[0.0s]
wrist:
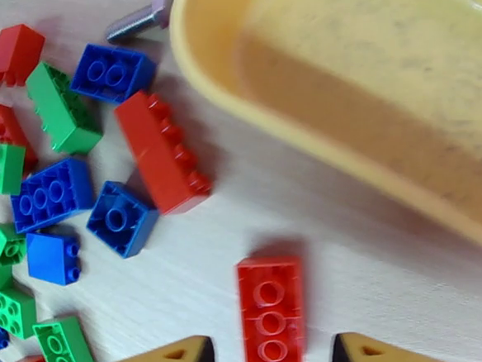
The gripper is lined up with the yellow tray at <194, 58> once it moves 32 millimeters left and 66 millimeters up.
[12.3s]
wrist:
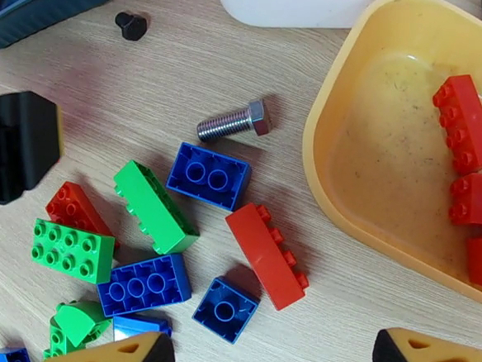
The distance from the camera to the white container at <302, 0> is 205 millimeters.
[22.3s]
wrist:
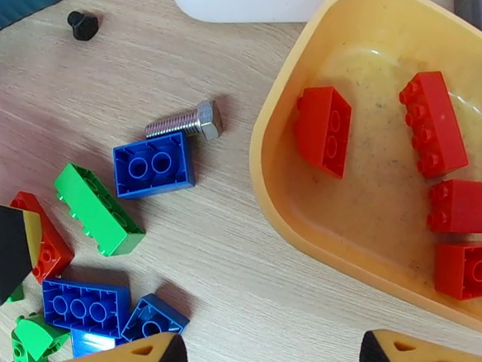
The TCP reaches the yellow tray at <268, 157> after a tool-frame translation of 2 millimeters left, 15 millimeters up and 100 millimeters forward.
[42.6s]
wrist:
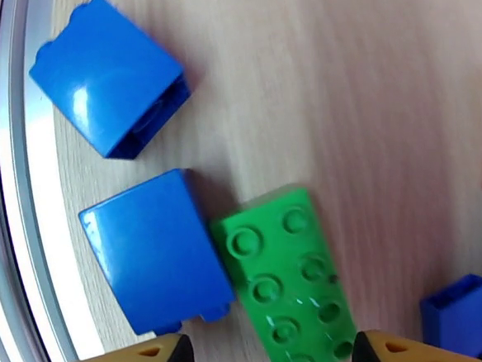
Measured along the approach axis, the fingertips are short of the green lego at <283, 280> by 19 millimeters.
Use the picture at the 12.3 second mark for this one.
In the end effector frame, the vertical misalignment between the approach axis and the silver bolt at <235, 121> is 12 millimeters up.
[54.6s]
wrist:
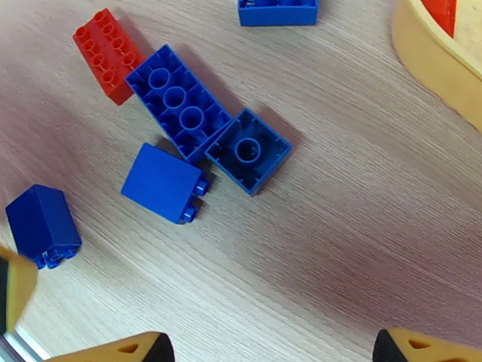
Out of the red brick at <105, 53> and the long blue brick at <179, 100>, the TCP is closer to the long blue brick.
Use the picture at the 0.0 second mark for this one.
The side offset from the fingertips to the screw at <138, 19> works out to 83 millimeters left.
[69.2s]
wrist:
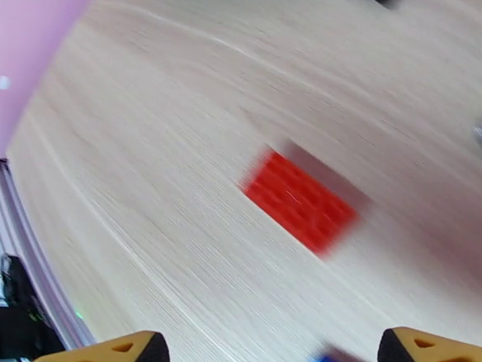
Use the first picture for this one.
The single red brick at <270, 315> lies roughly 79 millimeters from the fingertips.
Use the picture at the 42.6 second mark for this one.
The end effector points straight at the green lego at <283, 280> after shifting 2 millimeters right and 10 millimeters up.
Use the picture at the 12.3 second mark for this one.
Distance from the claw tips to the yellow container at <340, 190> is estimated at 151 millimeters.
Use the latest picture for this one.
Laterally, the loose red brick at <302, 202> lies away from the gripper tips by 17 millimeters right.
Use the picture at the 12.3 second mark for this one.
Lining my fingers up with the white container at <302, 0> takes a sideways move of 20 millimeters right.
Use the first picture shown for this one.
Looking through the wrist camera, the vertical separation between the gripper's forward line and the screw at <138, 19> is 86 millimeters up.
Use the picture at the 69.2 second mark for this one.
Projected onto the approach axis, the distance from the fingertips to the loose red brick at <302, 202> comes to 106 millimeters.
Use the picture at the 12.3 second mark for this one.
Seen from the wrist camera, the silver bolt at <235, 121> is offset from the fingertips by 24 millimeters left.
